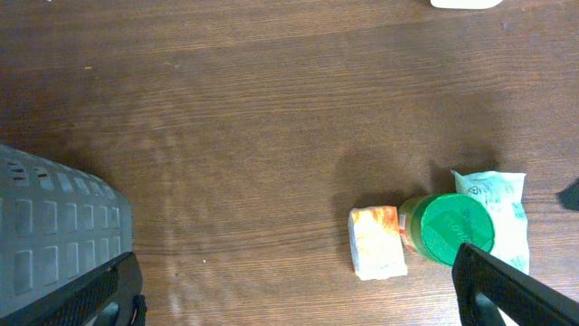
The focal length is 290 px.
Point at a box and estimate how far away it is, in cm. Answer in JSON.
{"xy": [378, 242], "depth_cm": 31.9}
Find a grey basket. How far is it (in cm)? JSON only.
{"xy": [45, 217], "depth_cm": 21.8}
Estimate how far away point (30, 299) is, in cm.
19.7
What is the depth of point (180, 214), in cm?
36.6
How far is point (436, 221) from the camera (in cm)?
26.5
